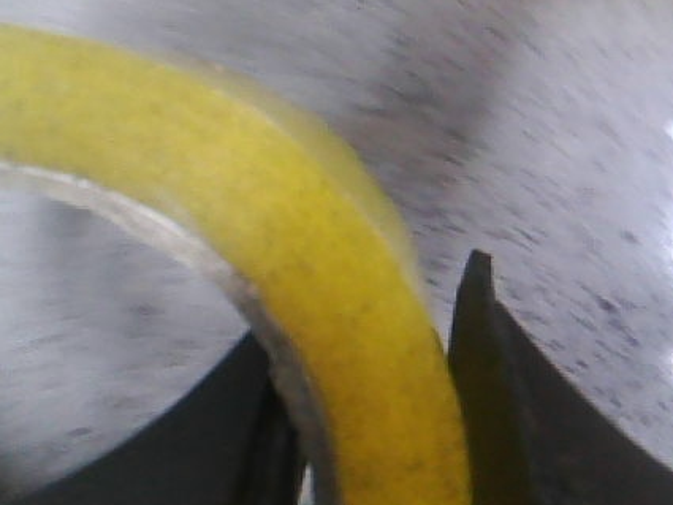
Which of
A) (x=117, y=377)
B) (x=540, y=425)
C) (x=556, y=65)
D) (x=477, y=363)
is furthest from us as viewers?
(x=117, y=377)

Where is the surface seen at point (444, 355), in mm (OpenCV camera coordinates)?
(13, 12, 95)

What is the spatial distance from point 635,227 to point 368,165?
0.069m

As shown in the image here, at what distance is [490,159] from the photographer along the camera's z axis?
0.194 meters

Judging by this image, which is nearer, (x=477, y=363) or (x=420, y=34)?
(x=477, y=363)

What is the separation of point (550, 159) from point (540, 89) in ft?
0.058

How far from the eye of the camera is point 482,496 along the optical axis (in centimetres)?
9.4

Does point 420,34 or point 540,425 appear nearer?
point 540,425

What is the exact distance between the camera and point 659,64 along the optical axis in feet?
0.587

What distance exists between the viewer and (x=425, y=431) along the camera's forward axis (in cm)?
9.4

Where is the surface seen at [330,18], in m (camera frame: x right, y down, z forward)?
(-0.002, -0.062, 0.203)

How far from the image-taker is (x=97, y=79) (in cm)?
8.5

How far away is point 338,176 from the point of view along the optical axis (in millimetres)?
187

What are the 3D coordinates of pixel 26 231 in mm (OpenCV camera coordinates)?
(-91, -7, 238)

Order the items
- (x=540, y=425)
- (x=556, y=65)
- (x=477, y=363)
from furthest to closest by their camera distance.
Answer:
(x=556, y=65), (x=477, y=363), (x=540, y=425)

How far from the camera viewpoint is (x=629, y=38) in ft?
0.592

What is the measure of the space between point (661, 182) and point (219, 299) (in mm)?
121

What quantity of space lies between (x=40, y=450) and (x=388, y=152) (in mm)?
137

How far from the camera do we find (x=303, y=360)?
0.091 m

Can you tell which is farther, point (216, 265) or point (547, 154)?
point (547, 154)

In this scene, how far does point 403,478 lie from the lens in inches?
3.73

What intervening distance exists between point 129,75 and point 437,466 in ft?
0.188

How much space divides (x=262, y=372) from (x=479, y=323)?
0.107 feet
